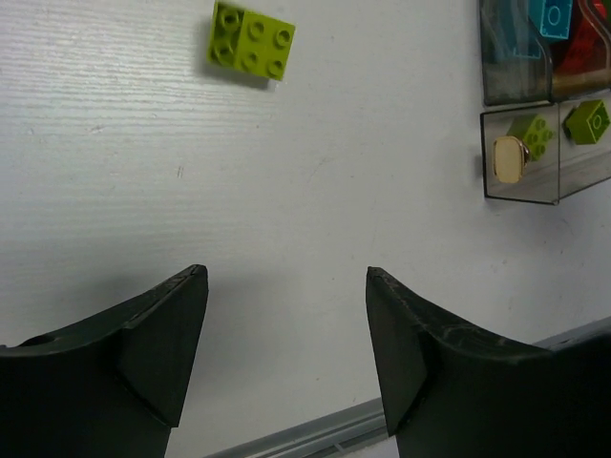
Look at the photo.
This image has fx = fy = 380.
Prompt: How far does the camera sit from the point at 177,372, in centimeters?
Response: 11.5 centimetres

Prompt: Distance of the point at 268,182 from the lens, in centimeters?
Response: 25.3 centimetres

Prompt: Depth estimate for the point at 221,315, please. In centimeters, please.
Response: 25.4 centimetres

